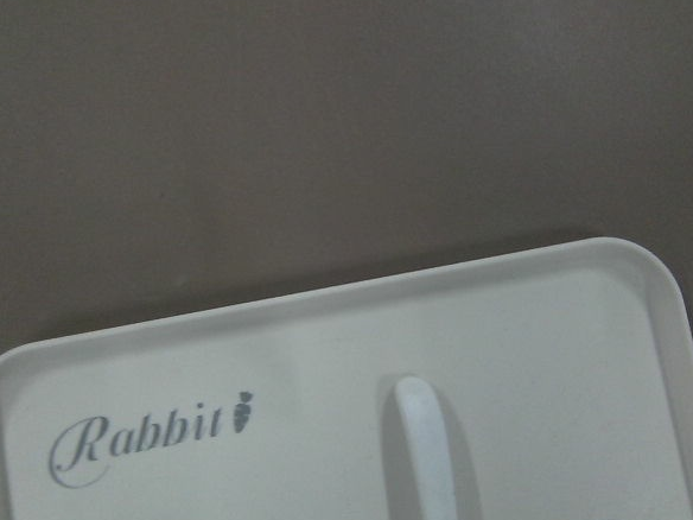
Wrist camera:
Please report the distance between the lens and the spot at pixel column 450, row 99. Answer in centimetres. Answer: 25.8 centimetres.
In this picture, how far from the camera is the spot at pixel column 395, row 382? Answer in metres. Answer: 0.241 metres.
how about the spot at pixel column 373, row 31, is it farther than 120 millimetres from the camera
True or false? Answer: True.
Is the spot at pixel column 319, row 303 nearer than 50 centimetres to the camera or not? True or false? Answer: True.
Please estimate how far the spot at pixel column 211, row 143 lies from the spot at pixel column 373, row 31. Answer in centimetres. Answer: 9.2 centimetres.
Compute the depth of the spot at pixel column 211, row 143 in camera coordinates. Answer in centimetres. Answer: 25.0 centimetres.
